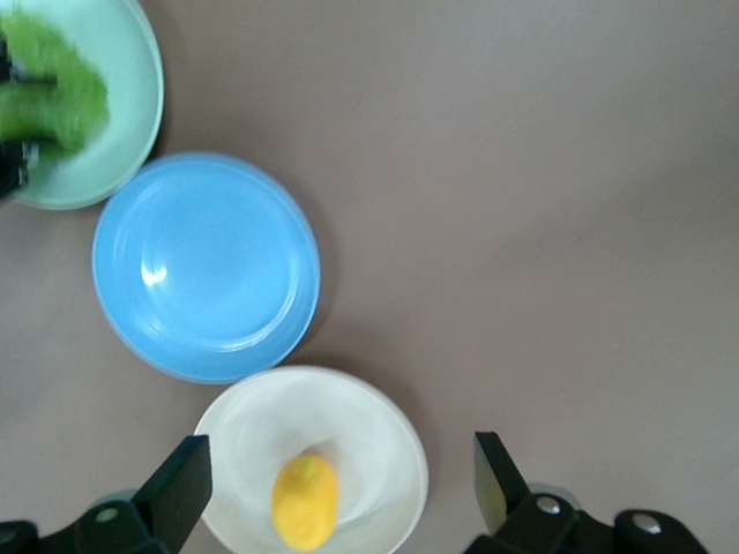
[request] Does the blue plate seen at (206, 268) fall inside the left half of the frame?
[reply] yes
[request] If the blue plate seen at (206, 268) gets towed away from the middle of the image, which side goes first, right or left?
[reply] left
